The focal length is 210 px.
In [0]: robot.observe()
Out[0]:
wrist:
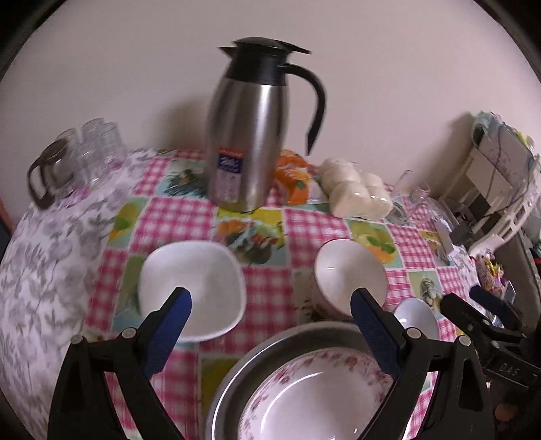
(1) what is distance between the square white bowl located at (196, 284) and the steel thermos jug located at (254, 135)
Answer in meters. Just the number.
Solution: 0.21
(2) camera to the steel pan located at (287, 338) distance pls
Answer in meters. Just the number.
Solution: 0.18
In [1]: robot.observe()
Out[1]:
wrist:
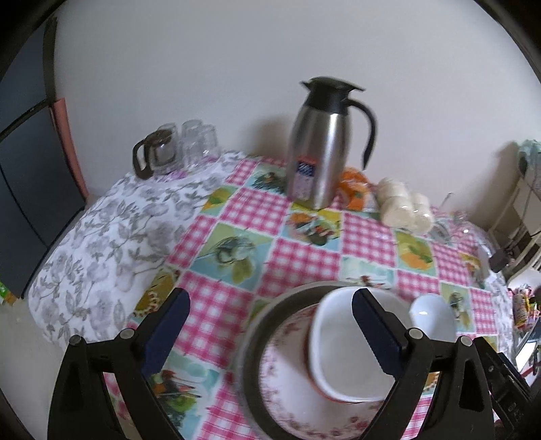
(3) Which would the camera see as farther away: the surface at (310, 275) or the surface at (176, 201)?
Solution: surface at (176, 201)
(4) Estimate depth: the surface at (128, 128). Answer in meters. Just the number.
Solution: 0.65
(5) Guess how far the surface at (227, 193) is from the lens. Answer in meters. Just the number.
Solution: 0.46
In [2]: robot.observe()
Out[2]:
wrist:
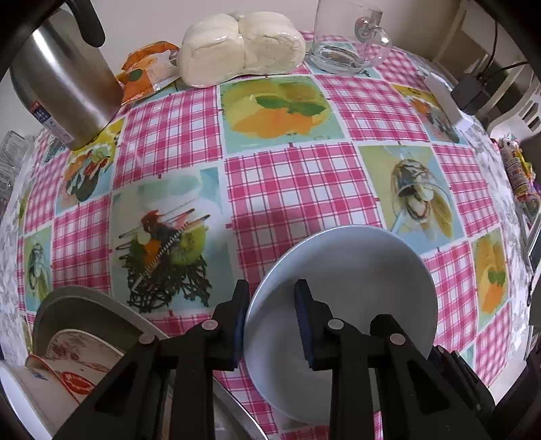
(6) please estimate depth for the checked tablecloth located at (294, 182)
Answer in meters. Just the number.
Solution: 0.17
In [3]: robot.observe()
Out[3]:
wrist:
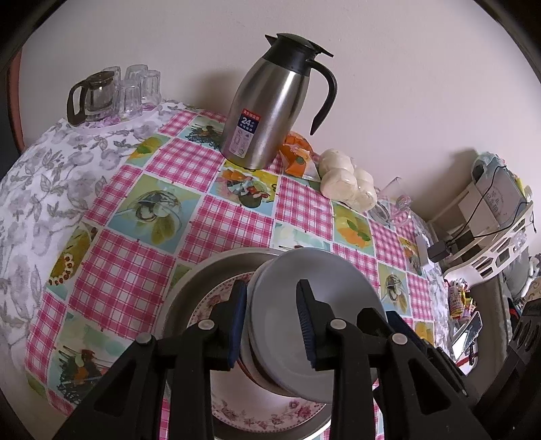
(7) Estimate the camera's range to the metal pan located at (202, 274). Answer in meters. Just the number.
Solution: 0.20
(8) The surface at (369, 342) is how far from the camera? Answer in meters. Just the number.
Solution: 0.07
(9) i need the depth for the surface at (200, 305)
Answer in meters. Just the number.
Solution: 0.18
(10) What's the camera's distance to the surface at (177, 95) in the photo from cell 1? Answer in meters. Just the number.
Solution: 0.53
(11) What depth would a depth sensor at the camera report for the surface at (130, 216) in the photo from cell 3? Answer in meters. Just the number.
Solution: 0.25
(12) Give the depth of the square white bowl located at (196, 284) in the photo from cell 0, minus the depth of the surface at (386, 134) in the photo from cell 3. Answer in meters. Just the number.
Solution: -0.23
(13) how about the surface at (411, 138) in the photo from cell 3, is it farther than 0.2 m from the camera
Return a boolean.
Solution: true
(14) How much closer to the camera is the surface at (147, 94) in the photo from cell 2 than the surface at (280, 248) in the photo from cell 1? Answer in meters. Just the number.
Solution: 0.18
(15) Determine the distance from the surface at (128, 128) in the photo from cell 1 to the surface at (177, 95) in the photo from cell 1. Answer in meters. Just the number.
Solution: 0.32
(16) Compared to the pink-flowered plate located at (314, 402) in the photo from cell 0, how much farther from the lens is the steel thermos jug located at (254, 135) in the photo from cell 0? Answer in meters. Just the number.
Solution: 0.09
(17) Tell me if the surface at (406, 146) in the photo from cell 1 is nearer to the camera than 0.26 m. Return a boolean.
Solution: false
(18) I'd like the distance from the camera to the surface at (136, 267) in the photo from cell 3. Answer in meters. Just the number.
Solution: 0.22
